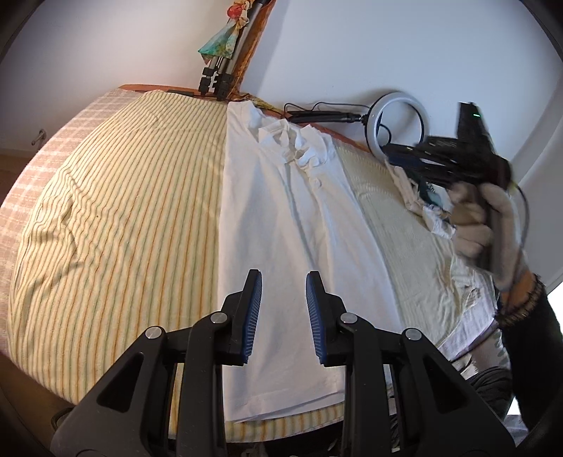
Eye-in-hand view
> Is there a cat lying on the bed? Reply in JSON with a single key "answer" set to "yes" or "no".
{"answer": "no"}
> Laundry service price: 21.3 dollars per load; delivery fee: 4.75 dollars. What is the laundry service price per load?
21.3 dollars
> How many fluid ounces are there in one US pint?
There are 16 US fluid ounces in one US pint.
> Which would the camera see as farther away: the spot at (354, 286) or the spot at (203, 127)?
the spot at (203, 127)
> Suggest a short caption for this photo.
White garment laid on a bed
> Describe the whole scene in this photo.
A white garment is spread out on a bed with striped and plain pale covers, seen from above between two dark gripper fingers. At the right, a gloved hand holds a dark gripper-like device, and a white ring-shaped object stands near the far edge of the bed. The walls behind are plain and pale.
> What's the camera depth reading for the yellow striped cover at (123, 211)?
0.190 m
